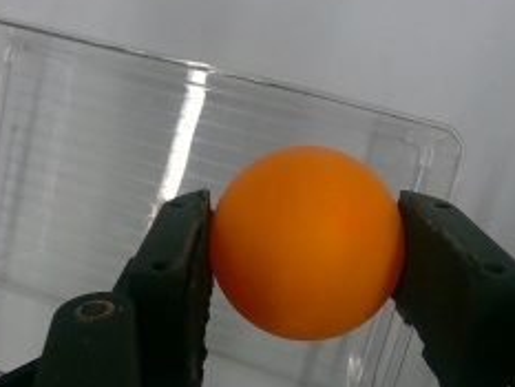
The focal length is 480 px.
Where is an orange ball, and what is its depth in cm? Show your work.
Location: (306, 226)
Edges: (211, 243), (403, 243)
Size in the image = 403 - 211 = 192 px
Real size ≈ 3.4 cm
Depth = focal length * real size / size in the image = 480 * 3.4 / 192 = 8.5 cm
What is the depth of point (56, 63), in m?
0.286
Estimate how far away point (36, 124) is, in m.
0.293
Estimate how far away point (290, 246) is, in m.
0.077
